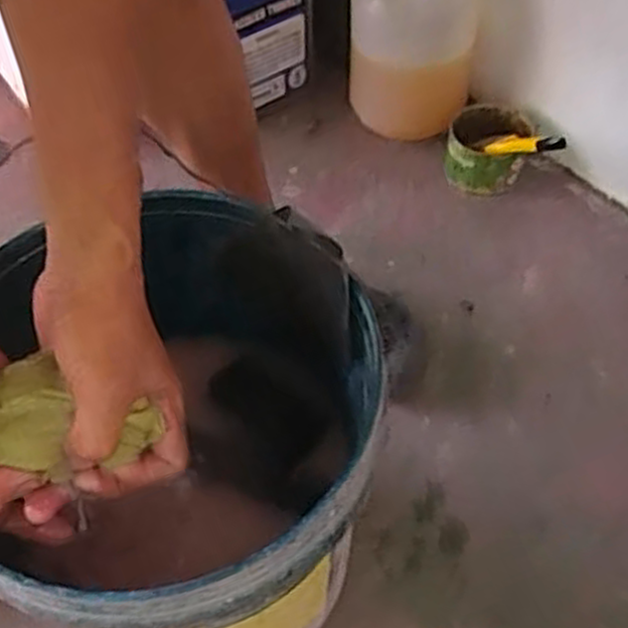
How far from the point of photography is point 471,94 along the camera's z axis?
1126mm

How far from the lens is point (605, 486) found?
2.530 ft

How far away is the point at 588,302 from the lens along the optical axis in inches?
36.97

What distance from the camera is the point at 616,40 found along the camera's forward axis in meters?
0.965

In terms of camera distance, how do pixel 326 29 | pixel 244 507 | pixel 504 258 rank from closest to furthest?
pixel 244 507, pixel 504 258, pixel 326 29

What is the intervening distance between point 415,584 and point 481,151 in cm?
56.0

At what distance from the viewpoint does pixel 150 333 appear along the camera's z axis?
16.98 inches

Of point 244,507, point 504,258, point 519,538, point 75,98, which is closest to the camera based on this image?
point 75,98

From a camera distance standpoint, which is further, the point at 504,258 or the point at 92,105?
the point at 504,258

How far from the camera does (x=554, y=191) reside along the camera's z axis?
1.078 m

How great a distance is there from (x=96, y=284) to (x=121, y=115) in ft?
0.286

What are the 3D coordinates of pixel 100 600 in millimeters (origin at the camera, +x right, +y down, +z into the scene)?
(-114, 153, 397)

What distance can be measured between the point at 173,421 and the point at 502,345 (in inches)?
21.18

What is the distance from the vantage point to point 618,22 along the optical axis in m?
0.957

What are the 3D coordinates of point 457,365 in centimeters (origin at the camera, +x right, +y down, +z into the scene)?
(16.1, 6.0, 88.5)

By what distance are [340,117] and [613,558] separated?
0.706 meters

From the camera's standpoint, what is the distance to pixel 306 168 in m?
1.100

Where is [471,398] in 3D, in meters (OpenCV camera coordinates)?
(0.172, 0.094, 0.858)

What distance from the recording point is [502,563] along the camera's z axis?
2.409ft

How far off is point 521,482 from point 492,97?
1.812 ft

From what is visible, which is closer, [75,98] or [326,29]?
[75,98]

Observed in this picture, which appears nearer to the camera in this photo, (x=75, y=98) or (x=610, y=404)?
(x=75, y=98)

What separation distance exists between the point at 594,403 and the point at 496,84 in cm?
47.2
